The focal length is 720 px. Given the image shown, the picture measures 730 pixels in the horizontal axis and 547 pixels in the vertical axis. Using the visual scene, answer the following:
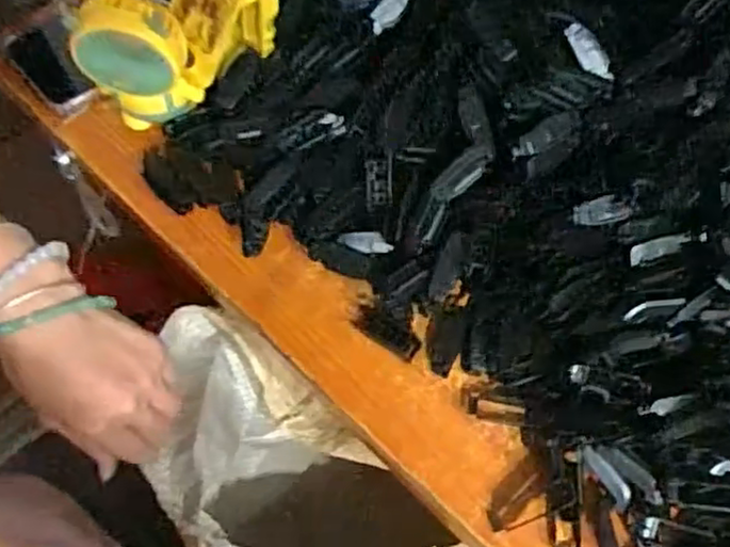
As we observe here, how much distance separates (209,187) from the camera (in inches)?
21.09

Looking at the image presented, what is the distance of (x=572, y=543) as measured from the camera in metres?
0.43

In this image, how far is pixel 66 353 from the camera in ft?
1.35

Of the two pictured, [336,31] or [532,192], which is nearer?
[532,192]

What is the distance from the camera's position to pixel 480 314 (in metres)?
0.48

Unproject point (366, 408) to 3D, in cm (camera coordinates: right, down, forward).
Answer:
(0.2, 9.0, 48.0)

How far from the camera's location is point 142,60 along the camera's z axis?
1.632 ft

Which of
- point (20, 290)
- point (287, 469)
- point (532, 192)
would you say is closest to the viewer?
point (20, 290)

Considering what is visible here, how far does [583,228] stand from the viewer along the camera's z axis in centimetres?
46.6

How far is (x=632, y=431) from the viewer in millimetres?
424

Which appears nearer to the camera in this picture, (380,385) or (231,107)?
(380,385)

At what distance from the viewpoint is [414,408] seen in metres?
0.47

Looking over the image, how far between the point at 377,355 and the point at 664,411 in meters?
0.19

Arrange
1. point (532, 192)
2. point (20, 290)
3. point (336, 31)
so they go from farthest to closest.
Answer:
point (336, 31) → point (532, 192) → point (20, 290)

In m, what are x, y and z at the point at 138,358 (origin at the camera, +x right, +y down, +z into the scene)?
(-0.128, 0.049, 0.433)

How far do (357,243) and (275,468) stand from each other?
8.39 inches

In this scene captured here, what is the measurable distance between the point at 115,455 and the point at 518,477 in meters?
0.24

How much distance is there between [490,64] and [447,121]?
0.156ft

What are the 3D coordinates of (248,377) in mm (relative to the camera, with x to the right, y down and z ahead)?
(-88, 82, 577)

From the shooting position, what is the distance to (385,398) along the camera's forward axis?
48.0 cm

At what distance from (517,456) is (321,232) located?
7.94 inches

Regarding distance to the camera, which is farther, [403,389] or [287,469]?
[287,469]

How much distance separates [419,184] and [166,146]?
19.1 cm
